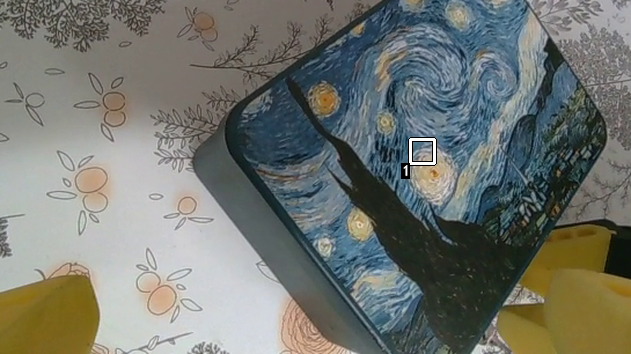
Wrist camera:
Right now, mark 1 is 10.0 centimeters from the gripper tips.
